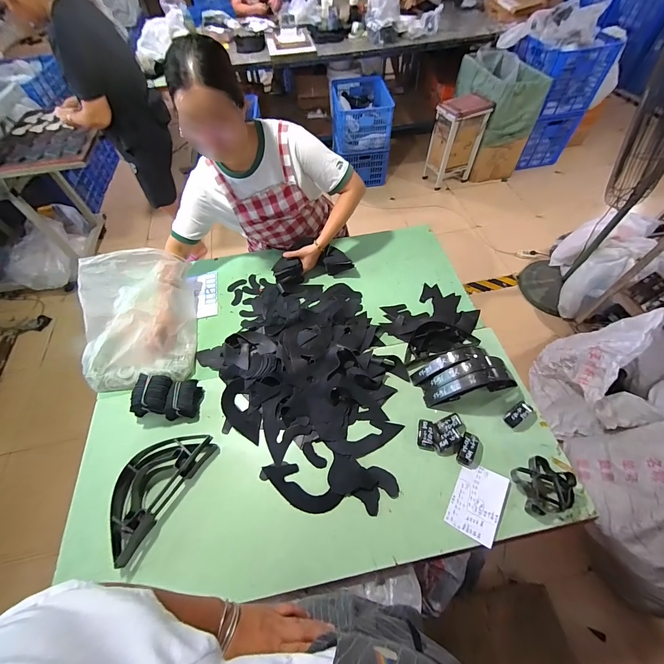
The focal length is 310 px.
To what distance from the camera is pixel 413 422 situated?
80.4cm

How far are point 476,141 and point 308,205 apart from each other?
77.55 inches

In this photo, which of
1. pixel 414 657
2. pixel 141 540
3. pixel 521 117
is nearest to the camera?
pixel 414 657

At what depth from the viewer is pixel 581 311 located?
65.64 inches

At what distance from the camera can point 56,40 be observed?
116.8 cm

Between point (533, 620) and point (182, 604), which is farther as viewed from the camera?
point (533, 620)

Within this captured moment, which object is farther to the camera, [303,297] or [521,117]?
[521,117]

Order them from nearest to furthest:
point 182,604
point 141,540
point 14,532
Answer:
point 182,604, point 141,540, point 14,532

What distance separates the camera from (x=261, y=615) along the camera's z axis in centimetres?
41.6

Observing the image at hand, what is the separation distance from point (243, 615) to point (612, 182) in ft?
6.539

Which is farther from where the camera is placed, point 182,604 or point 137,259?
point 137,259

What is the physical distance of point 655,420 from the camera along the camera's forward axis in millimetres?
1138

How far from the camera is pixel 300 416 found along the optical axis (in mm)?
802

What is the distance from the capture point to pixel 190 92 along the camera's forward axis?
66.4 centimetres

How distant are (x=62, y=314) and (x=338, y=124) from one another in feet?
7.405

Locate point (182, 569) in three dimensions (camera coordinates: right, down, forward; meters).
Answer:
(-0.321, 0.508, 0.656)

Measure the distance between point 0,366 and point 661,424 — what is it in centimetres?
298.8

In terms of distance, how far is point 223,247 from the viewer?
8.424 feet

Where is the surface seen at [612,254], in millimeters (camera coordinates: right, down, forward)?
(1488, -413, 1626)

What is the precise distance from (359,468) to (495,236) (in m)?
2.133

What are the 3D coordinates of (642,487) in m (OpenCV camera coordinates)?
(1.130, 0.567, 1.115)

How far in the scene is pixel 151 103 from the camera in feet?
4.663

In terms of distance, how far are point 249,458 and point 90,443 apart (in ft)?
1.305
